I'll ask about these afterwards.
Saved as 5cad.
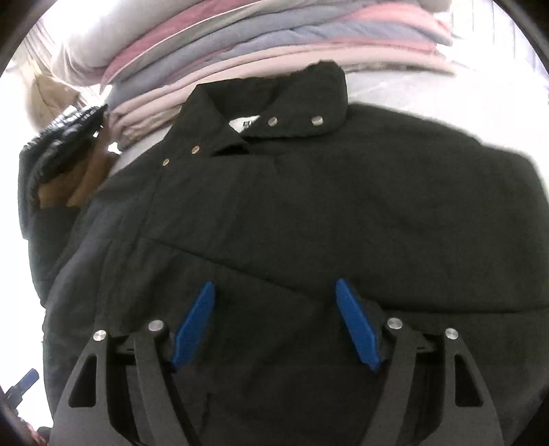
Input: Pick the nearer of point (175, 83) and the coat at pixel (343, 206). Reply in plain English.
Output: Should be the coat at pixel (343, 206).
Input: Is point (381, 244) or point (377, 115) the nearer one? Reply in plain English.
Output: It's point (381, 244).
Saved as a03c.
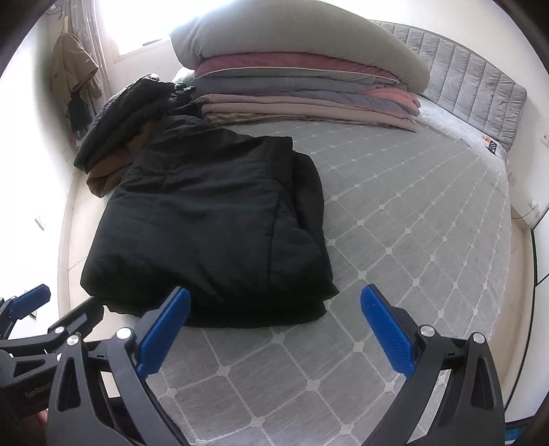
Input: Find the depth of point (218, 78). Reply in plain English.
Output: I'd estimate 50.5 cm.
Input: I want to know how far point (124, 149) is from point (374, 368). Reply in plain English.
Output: My estimate is 54.2 cm.
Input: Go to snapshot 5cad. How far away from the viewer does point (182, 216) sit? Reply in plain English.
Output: I'd estimate 17.7 cm.
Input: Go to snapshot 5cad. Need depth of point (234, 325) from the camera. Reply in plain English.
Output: Maybe 11.9 cm.
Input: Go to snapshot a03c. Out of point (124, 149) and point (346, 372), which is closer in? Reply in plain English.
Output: Point (346, 372) is nearer the lens.
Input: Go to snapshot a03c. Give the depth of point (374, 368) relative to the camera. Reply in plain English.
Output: Around 13.6 cm.
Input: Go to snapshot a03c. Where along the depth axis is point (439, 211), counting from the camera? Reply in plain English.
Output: Estimated at 26.5 cm.
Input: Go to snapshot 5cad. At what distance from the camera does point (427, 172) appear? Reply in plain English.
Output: Somewhere near 13.6 cm.
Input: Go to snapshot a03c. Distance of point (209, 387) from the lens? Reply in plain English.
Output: Its depth is about 13.0 cm.
